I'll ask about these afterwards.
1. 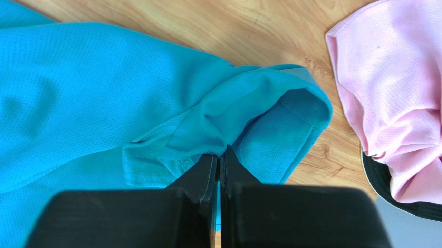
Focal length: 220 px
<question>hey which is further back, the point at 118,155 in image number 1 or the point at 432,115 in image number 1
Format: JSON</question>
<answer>{"result": "point at 432,115 in image number 1"}</answer>
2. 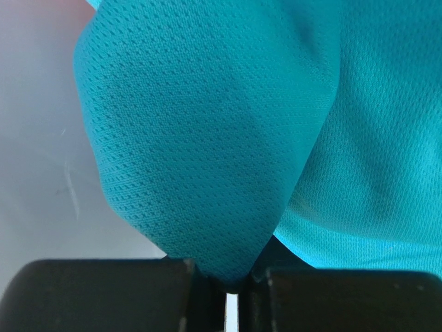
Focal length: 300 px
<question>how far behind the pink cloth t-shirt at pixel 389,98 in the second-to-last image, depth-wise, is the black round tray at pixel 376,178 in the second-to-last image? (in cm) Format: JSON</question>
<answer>{"result_cm": 7}</answer>
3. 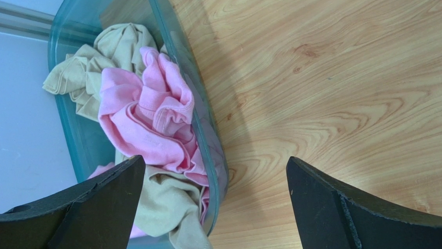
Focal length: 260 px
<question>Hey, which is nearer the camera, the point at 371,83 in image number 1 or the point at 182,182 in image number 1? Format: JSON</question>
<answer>{"result": "point at 182,182 in image number 1"}</answer>
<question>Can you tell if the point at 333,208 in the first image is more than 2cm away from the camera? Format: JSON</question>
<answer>{"result": true}</answer>
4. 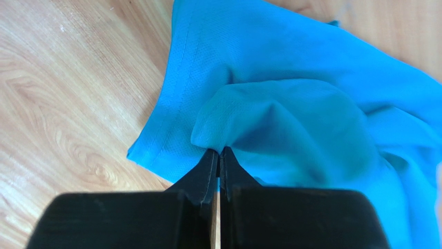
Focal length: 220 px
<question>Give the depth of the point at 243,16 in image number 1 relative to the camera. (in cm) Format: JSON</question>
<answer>{"result_cm": 16}</answer>
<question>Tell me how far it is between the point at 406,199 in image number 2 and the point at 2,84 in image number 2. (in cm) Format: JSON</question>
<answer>{"result_cm": 15}</answer>
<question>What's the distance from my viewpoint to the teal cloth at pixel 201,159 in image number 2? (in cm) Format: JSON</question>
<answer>{"result_cm": 8}</answer>
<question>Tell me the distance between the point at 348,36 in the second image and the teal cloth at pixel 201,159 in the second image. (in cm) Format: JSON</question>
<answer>{"result_cm": 6}</answer>
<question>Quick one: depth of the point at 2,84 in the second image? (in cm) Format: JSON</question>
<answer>{"result_cm": 11}</answer>
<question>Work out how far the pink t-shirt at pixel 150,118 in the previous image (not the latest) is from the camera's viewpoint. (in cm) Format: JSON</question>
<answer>{"result_cm": 23}</answer>
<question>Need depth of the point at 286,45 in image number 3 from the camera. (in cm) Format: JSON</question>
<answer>{"result_cm": 27}</answer>
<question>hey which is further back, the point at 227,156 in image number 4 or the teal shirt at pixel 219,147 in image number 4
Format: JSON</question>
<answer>{"result": "teal shirt at pixel 219,147 in image number 4"}</answer>
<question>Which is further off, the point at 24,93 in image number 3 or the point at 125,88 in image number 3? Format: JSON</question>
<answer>{"result": "point at 24,93 in image number 3"}</answer>
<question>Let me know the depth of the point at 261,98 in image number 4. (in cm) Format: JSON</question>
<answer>{"result_cm": 16}</answer>
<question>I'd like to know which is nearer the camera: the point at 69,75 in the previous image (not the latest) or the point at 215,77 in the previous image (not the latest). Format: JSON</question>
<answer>{"result": "point at 215,77 in the previous image (not the latest)"}</answer>
